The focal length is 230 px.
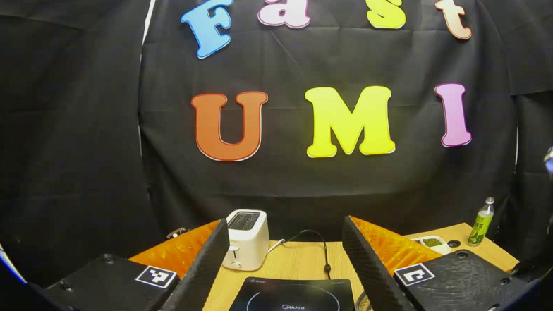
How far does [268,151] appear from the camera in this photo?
2.590ft

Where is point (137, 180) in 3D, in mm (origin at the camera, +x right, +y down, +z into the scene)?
(-542, 128, 764)

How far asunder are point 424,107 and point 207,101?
0.824 m

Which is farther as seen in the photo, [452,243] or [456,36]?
[456,36]

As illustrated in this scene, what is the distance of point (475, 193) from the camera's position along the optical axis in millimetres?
667

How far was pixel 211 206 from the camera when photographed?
0.828 metres

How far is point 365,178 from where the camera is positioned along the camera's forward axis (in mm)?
759

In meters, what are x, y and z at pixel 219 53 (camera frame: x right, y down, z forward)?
(-0.228, -0.441, 0.771)

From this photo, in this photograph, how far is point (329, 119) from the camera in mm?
756

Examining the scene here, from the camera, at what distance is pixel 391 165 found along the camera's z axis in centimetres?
74.2

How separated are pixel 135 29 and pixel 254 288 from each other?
43.69 inches

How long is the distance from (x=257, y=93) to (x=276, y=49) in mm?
207

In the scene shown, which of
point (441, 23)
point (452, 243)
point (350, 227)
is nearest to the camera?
point (350, 227)

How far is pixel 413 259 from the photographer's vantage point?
82 millimetres

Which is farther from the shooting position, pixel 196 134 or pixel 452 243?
pixel 196 134

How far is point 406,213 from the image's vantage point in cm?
74.8

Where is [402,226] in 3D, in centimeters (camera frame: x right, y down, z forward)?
(48.5, 33.6, 75.6)

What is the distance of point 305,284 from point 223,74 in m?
0.812

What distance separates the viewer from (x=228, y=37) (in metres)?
0.756

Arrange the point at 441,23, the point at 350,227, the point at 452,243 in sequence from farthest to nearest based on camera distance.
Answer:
the point at 441,23 → the point at 452,243 → the point at 350,227

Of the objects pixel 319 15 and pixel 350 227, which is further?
pixel 319 15

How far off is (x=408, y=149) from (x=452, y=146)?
0.690 ft

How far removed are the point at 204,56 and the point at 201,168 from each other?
492mm
